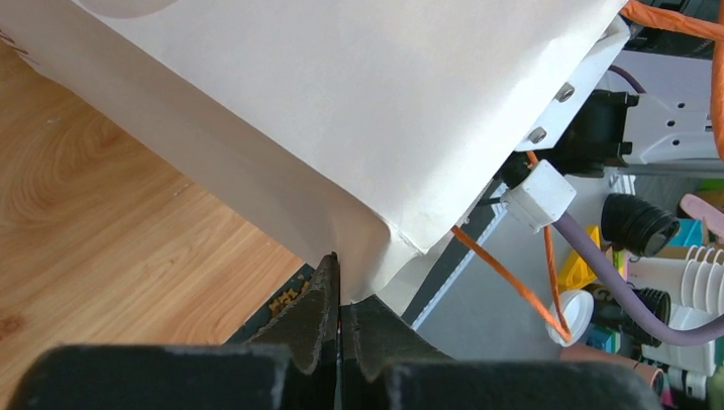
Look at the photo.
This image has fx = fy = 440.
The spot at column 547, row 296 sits 691 millimetres from the camera.
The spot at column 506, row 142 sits 111 millimetres from the camera.
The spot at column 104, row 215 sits 279 millimetres from the camera.
